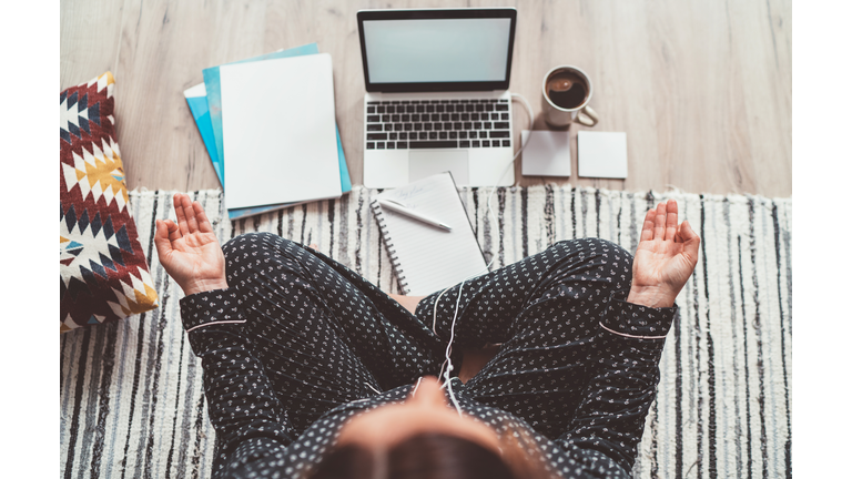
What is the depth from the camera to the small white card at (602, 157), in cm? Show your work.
Opposite edges: (578, 154), (627, 154)
Physical size across the line of sight ≈ 11.3 cm
Apparent size = 627 − 578 = 49 px
Focal length ≈ 460 px
Distance from the camera = focal length × physical size ÷ apparent size = 460 × 11.3 ÷ 49 = 106.1 cm
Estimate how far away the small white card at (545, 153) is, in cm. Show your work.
Opposite edges: (521, 154), (569, 154)
Physical size across the line of sight ≈ 10.9 cm
Apparent size = 569 − 521 = 48 px
Distance from the camera = focal length × physical size ÷ apparent size = 460 × 10.9 ÷ 48 = 104.5 cm
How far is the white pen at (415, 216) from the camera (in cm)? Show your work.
Opposite edges: (377, 200), (451, 228)
Physical size across the line of sight ≈ 17.2 cm
Apparent size = √((451 − 377)² + (228 − 200)²) = 79 px
Distance from the camera = focal length × physical size ÷ apparent size = 460 × 17.2 ÷ 79 = 100.2 cm
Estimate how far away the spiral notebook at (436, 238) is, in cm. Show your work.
Opposite edges: (407, 184), (447, 288)
Physical size across the line of sight ≈ 24.2 cm
Apparent size = √((447 − 407)² + (288 − 184)²) = 111 px
Distance from the camera = focal length × physical size ÷ apparent size = 460 × 24.2 ÷ 111 = 100.3 cm
